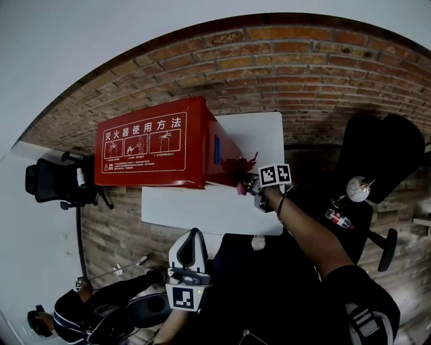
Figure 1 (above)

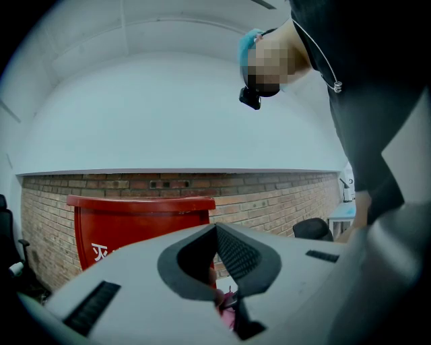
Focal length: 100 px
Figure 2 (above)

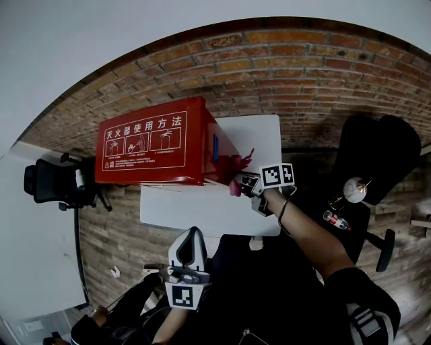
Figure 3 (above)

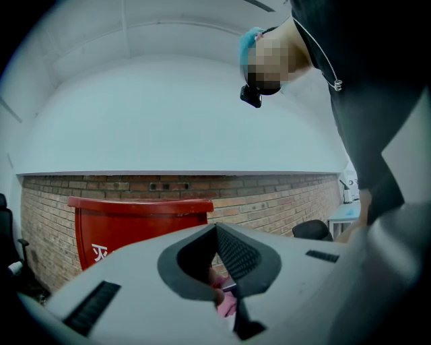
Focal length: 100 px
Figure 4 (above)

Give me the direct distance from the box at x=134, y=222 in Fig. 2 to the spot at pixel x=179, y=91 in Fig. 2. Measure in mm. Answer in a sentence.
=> That's roughly 791 mm.
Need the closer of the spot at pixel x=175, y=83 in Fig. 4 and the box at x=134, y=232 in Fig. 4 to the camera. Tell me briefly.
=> The box at x=134, y=232 in Fig. 4, I think.
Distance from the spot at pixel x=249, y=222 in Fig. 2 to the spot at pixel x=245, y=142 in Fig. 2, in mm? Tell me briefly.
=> Close to 518 mm.
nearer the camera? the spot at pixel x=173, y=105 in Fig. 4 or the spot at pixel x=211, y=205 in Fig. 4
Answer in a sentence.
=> The spot at pixel x=211, y=205 in Fig. 4 is closer.
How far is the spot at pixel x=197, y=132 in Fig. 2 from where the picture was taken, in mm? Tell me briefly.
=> 534 mm from the camera.
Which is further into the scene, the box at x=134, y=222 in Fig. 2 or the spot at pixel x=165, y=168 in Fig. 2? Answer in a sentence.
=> The farther one is the spot at pixel x=165, y=168 in Fig. 2.
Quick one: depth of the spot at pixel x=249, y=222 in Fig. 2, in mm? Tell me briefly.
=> Estimated at 615 mm.
